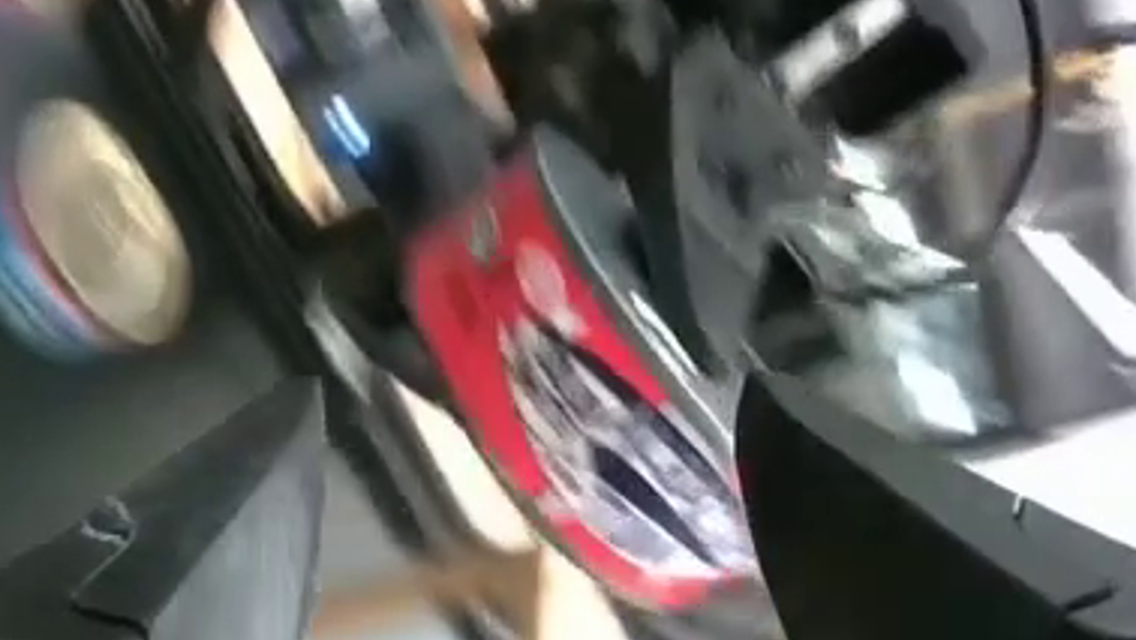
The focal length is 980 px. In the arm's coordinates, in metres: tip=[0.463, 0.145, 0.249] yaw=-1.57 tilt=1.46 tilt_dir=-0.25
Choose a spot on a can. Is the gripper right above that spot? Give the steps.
Can: pixel (76, 256)
Where the gripper would land: left of the image
Error right in the image: about 0.063 m
Error up in the image: about 0.230 m
Image right, in the arm's axes = (cos(yaw), sin(yaw)) = (cos(-1.57), sin(-1.57)) = (0.001, -1.000)
Image up, in the arm's axes = (-sin(yaw), cos(yaw)) = (1.000, 0.001)
Move = error right * image right + error up * image up = 0.063 * (0.001, -1.000) + 0.230 * (1.000, 0.001) = (0.230, -0.063) m
Goal = tip + move = (0.463, 0.145) + (0.230, -0.063) = (0.693, 0.082) m
Distance to move = sqrt(0.230^2 + (-0.063)^2) = 0.238 m
Lined up (within 0.02 m)? 0.238 >= 0.02, so no
